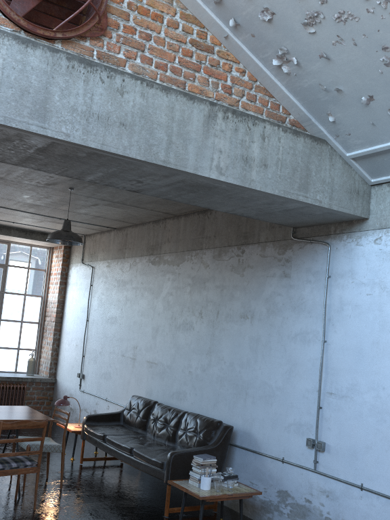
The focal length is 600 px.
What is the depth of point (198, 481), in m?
6.601
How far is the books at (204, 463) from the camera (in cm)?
664.2
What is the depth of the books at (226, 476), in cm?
672.0
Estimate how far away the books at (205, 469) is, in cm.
664.7
